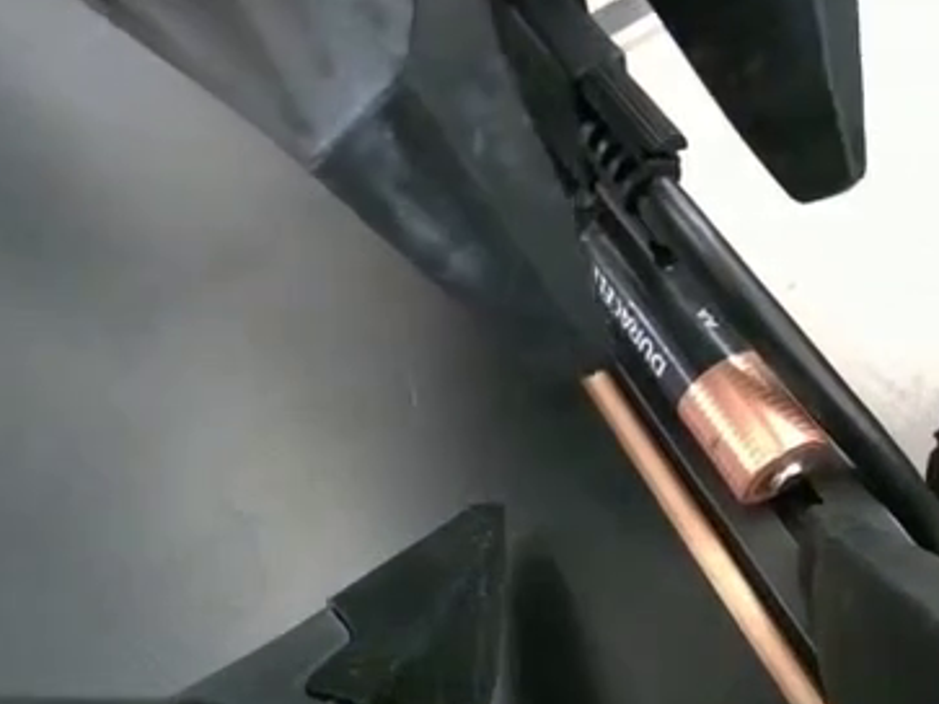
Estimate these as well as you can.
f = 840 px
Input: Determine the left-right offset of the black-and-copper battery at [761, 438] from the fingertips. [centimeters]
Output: 1.3 centimetres right.
